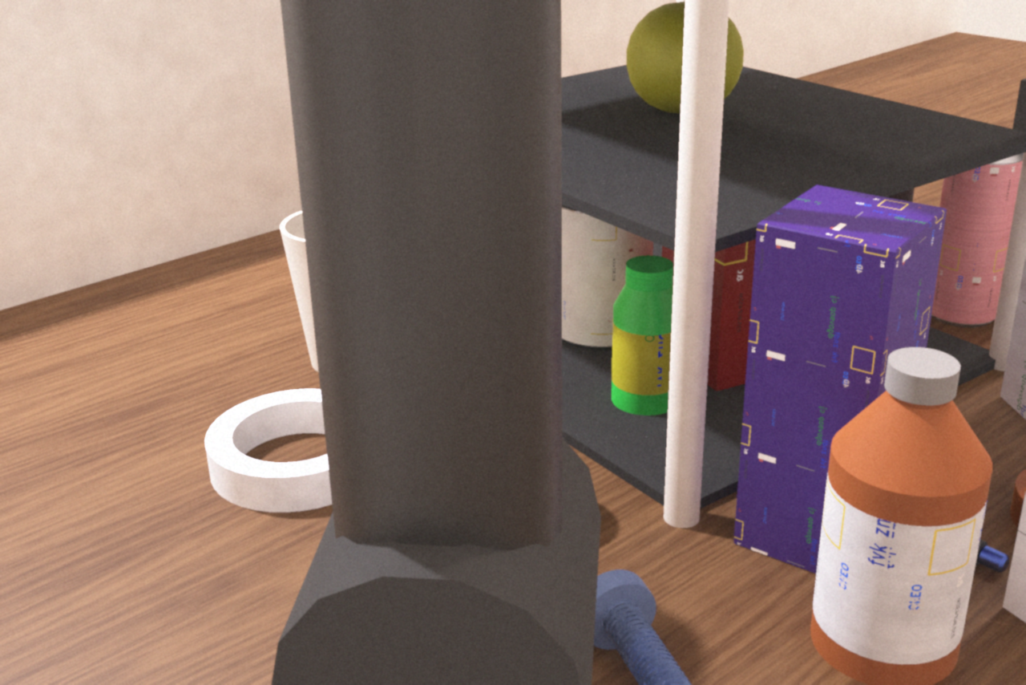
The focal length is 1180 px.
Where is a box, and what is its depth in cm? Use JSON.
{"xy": [823, 348], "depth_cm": 57.4}
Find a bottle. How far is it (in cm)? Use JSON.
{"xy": [643, 337], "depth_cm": 74.6}
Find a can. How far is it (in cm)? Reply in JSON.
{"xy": [975, 242], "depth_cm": 86.3}
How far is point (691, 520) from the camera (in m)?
0.667
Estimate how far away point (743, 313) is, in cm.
78.0
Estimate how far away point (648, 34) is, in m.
0.799
